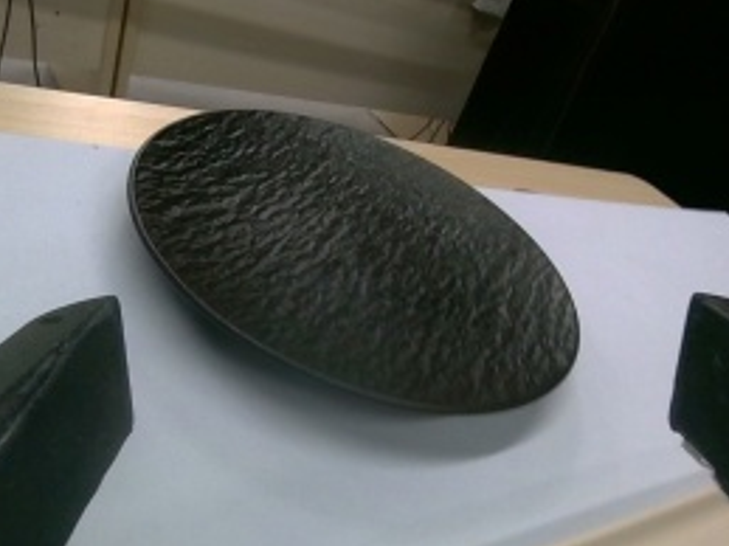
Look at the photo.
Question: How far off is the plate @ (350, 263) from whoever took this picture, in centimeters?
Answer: 27.5cm.

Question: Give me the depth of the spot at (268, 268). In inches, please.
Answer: 9.6in.

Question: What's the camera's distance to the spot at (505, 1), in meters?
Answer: 1.720m.

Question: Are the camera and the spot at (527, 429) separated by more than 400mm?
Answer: No.

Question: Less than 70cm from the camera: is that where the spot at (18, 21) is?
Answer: No.

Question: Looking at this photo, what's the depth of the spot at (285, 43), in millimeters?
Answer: 1517mm.

